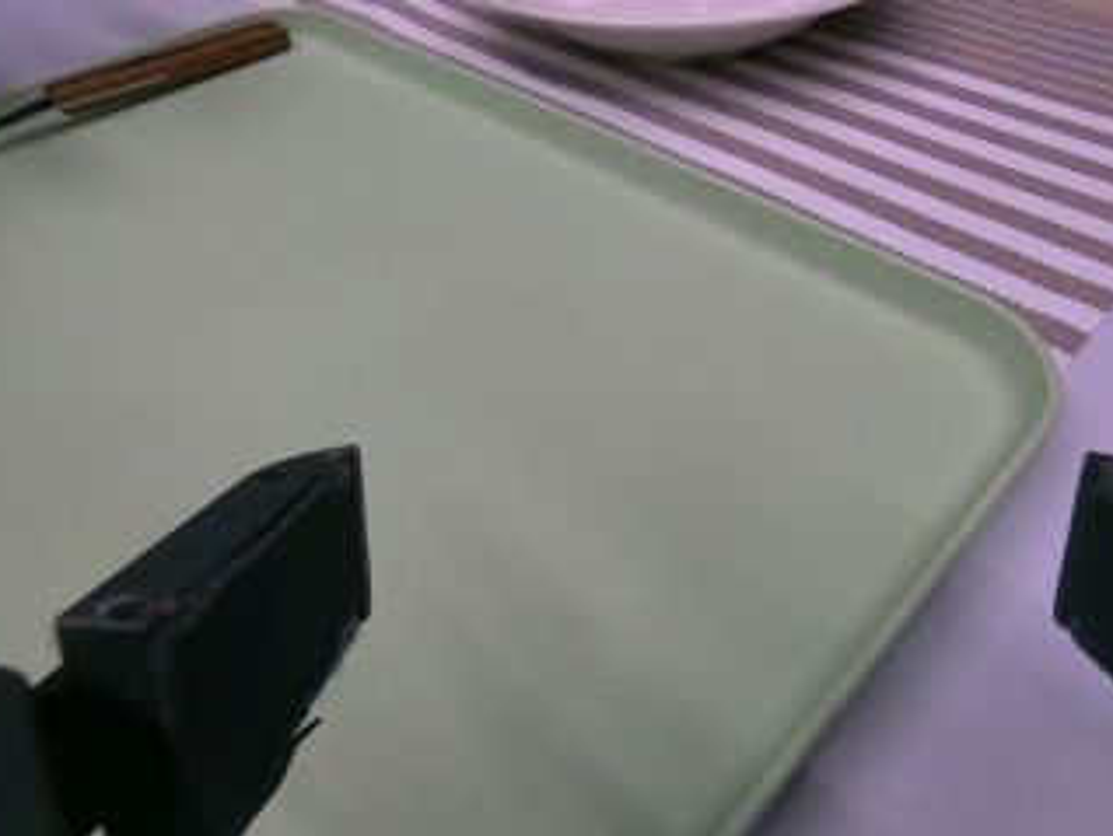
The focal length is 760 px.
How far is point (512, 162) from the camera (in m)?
0.266
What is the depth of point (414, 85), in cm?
30.9
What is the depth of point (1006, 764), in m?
0.131
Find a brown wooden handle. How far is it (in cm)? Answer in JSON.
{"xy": [113, 85], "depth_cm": 30.4}
